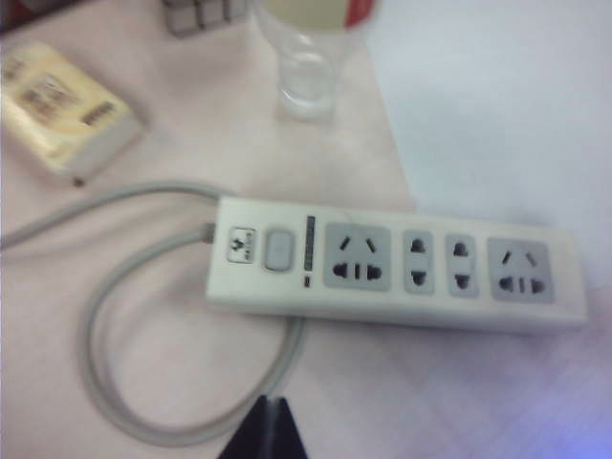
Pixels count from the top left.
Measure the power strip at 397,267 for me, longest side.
About 19.5 centimetres.
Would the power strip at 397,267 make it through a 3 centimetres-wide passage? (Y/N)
N.
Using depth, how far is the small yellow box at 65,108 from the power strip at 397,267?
About 20.3 centimetres.
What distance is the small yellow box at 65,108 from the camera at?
About 24.5 centimetres.
